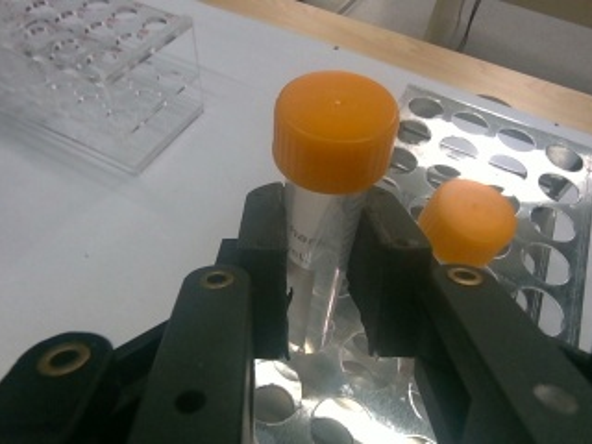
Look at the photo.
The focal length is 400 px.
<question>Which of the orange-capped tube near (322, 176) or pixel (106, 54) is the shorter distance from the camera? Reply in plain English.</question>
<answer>That would be the orange-capped tube near (322, 176).</answer>
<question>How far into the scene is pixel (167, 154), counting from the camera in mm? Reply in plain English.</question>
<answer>Close to 278 mm.</answer>
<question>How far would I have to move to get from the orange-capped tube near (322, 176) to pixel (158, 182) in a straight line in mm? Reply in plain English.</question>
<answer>About 225 mm apart.</answer>
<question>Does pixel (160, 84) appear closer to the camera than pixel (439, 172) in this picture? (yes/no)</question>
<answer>no</answer>
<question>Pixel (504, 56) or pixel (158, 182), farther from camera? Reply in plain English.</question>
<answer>Pixel (504, 56) is deeper.</answer>
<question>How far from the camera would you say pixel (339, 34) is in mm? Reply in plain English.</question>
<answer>Pixel (339, 34) sits about 432 mm away.</answer>
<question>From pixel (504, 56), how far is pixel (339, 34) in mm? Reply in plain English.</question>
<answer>About 1594 mm.</answer>
